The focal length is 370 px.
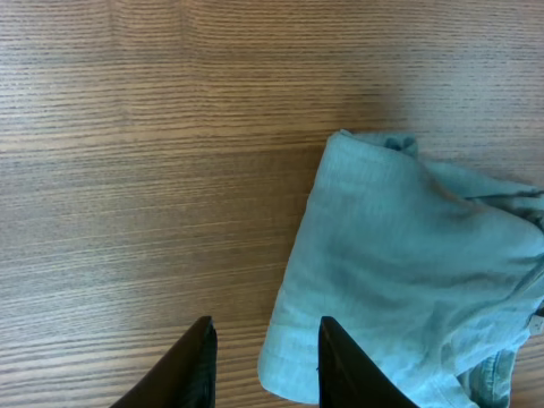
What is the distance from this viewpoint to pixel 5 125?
196mm

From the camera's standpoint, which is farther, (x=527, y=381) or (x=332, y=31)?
(x=527, y=381)

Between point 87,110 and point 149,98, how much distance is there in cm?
3.4

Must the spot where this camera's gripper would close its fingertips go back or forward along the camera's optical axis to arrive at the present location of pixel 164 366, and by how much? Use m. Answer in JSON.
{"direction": "back", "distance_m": 0.028}

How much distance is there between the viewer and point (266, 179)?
23.5 centimetres

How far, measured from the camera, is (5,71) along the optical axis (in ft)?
0.619

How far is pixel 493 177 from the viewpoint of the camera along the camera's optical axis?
267mm

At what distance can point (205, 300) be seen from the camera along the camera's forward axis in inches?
9.91

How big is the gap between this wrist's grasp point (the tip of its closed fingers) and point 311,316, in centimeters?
12.7

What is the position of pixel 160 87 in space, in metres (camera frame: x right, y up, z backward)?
(-0.063, 0.065, -0.206)

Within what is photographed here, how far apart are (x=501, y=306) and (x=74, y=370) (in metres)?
0.285

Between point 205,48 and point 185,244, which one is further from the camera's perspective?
point 185,244

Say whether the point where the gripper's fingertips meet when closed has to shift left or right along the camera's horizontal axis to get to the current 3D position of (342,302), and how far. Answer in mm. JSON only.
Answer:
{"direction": "right", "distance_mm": 42}

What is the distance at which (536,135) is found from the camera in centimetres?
26.5

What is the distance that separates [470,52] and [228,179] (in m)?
0.176

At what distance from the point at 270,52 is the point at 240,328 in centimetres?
18.5

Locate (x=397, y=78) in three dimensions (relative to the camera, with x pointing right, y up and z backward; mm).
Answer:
(79, 79, -232)

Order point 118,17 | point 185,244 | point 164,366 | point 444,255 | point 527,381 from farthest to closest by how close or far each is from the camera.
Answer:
point 527,381, point 185,244, point 444,255, point 118,17, point 164,366

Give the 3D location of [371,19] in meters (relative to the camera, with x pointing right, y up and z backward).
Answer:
(0.059, 0.109, -0.218)

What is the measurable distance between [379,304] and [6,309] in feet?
0.750

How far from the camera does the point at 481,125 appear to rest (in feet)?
0.832

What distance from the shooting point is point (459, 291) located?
0.727 ft

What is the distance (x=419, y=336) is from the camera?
22.7 centimetres

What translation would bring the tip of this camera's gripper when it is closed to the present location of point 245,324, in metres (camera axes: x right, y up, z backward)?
(-0.018, -0.053, -0.169)

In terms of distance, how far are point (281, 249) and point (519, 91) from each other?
0.647ft

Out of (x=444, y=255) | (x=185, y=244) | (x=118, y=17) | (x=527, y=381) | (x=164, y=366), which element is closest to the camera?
(x=164, y=366)
